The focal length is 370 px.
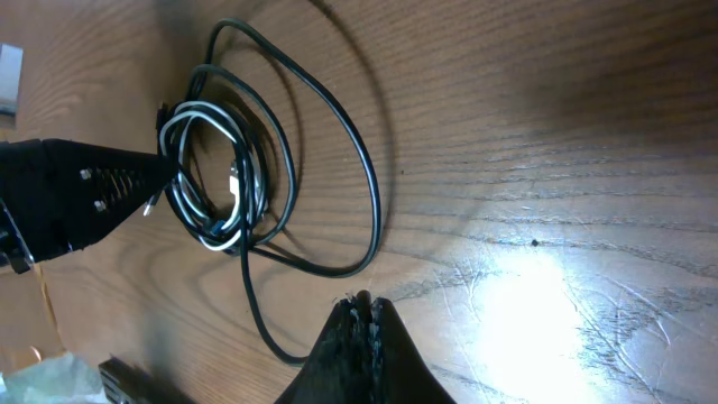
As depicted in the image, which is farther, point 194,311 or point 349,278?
point 194,311

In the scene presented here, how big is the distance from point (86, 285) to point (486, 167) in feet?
2.297

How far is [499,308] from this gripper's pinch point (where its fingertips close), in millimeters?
100

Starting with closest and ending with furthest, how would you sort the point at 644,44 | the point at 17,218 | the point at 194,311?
the point at 644,44 → the point at 17,218 → the point at 194,311

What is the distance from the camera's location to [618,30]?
0.122m

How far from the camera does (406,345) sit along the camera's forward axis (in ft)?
0.226

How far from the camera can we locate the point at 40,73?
0.535 metres

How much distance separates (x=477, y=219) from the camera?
16.6 cm

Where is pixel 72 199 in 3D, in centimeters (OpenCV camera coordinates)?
(-16.4, -0.1, 20.9)

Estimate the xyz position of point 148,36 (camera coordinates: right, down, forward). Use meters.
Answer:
(-0.183, -0.145, 0.319)

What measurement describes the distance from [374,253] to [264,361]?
0.169 metres

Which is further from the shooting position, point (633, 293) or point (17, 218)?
point (17, 218)

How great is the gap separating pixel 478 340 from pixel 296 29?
196 mm

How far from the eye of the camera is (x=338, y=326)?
76mm

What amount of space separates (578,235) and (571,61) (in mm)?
66

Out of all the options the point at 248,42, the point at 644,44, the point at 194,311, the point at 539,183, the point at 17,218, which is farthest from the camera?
the point at 194,311

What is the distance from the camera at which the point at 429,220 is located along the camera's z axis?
0.596 ft

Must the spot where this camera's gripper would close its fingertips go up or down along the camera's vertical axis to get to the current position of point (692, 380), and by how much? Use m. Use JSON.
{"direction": "down", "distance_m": 0.029}

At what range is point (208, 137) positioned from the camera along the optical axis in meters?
0.290

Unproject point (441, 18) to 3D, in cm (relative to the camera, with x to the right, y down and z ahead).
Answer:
(3.7, -7.9, 15.8)

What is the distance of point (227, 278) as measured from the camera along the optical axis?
31.5 centimetres

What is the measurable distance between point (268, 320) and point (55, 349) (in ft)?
2.916

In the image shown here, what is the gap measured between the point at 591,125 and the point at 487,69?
46 mm

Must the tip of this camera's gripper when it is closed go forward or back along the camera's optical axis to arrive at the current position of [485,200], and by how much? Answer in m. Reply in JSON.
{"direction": "forward", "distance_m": 0.067}

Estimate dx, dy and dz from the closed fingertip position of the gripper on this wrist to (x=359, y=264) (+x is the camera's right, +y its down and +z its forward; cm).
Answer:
(0.3, 0.3, 12.1)

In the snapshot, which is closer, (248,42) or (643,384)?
(643,384)

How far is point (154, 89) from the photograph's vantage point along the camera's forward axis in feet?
1.085
